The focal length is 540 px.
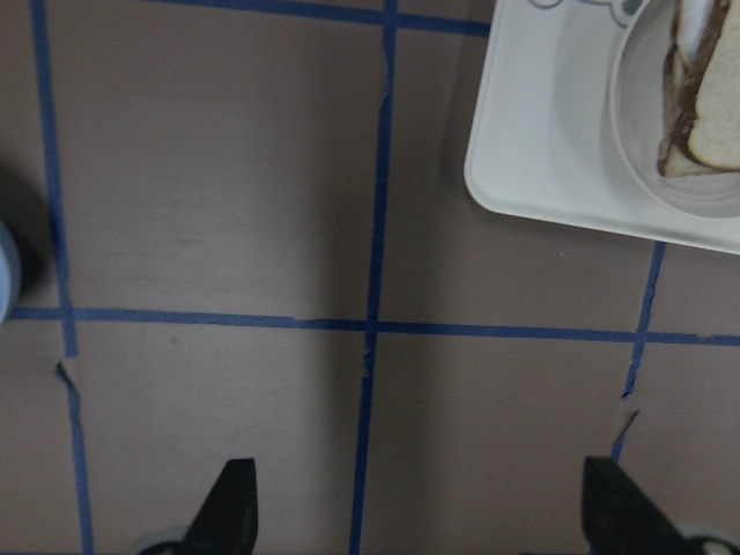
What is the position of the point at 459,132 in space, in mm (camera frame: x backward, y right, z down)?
(-414, 67, -114)

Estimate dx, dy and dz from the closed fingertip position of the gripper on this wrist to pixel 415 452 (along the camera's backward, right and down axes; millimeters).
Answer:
(-324, 26, 99)

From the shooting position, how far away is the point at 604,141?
1.399 feet

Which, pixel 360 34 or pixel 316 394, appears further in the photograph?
pixel 316 394

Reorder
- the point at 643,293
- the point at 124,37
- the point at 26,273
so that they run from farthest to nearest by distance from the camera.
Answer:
the point at 643,293
the point at 26,273
the point at 124,37

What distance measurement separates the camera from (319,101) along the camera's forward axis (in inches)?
15.66

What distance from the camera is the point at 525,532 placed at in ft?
1.70

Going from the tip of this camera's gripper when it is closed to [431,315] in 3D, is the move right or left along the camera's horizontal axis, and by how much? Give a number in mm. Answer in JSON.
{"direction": "right", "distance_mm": 37}

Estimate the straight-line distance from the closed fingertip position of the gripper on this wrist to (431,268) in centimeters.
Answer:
29.0

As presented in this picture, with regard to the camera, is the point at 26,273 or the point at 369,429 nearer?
the point at 26,273

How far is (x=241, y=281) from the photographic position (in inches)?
16.83

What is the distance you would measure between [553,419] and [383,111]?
12.17 inches

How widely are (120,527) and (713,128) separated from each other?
58.2 centimetres

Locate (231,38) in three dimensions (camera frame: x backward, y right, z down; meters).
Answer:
(-0.381, -0.100, -0.171)

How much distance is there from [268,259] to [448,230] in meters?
0.14

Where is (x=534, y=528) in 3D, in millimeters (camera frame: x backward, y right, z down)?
(-518, 156, 241)

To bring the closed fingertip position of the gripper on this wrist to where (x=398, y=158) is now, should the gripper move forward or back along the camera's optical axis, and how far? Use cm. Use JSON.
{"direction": "forward", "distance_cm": 25.4}

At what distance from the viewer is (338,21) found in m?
0.39

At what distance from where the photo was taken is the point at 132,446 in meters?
0.46

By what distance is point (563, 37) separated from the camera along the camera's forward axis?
403 mm

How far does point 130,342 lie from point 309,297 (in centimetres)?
14.8

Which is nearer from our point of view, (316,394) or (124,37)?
(124,37)

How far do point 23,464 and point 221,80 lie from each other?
35.8 cm

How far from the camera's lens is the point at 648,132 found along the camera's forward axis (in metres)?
0.43

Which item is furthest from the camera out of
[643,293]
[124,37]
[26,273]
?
[643,293]

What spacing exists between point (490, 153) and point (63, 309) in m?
0.36

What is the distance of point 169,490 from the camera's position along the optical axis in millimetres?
470
